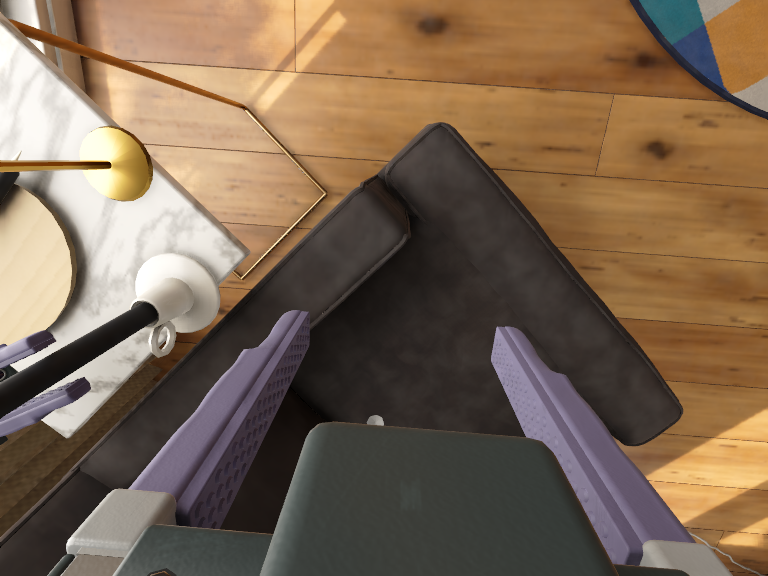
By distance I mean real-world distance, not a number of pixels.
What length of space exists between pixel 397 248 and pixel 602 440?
1.114 ft

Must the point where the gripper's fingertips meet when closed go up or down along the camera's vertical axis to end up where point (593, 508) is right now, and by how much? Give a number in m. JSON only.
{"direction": "down", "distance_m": 0.026}

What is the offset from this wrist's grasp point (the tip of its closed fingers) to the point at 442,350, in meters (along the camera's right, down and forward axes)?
(0.093, 0.086, 0.480)

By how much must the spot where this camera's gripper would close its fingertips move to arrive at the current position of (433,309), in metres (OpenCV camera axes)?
(0.074, 0.014, 0.457)

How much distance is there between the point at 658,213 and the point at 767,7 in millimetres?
456

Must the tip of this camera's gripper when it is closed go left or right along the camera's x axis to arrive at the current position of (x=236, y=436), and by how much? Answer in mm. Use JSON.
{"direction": "left", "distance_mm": 43}

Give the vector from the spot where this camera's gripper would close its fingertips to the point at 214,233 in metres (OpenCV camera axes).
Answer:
(-0.183, -0.078, 0.225)

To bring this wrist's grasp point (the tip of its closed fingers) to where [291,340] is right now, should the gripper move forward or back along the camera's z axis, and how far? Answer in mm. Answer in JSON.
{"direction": "back", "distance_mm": 29}

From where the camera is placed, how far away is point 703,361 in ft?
3.568

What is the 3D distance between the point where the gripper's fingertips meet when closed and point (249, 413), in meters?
0.082

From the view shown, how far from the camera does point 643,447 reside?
3.901 ft

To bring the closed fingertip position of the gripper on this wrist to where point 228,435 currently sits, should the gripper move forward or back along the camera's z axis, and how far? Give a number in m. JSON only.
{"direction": "back", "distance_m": 0.077}

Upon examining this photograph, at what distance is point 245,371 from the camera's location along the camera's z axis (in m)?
0.115

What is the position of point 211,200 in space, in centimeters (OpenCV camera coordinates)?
(-45.5, -23.1, 99.6)

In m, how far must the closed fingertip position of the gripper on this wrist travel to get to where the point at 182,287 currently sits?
0.311

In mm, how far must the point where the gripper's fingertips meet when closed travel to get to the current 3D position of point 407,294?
453

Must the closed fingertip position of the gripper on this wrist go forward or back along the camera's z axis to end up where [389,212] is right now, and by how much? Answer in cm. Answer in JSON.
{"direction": "forward", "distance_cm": 25.2}

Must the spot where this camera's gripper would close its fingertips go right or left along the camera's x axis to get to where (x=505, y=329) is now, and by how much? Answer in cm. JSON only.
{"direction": "right", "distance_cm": 4.4}

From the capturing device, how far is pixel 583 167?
93.4 cm

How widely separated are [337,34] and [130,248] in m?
0.729
